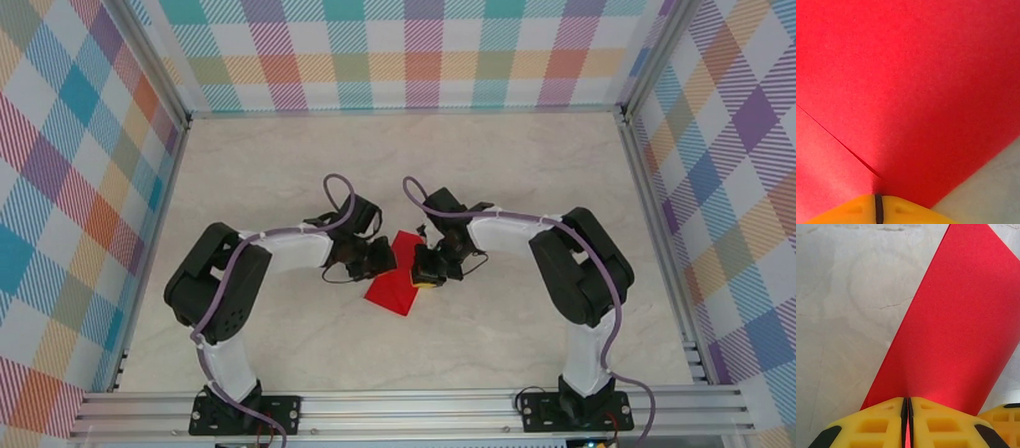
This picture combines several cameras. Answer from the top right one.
Aligning the claw with the sheet at (921, 44) in the tool frame takes 8 millimetres right and 59 millimetres up.
